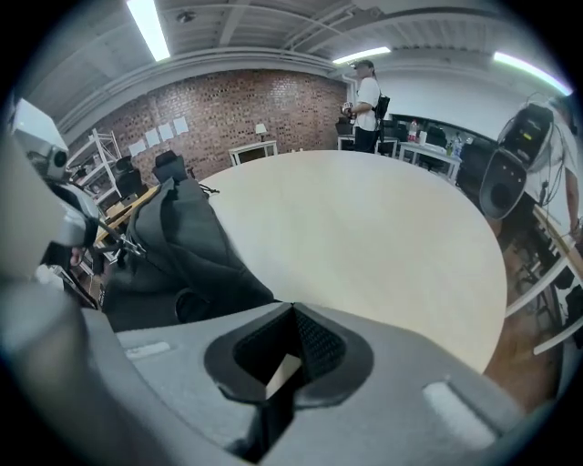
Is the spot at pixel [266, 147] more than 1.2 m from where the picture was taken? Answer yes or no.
yes

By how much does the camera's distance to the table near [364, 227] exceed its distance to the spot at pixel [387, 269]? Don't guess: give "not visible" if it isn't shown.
about 0.060 m

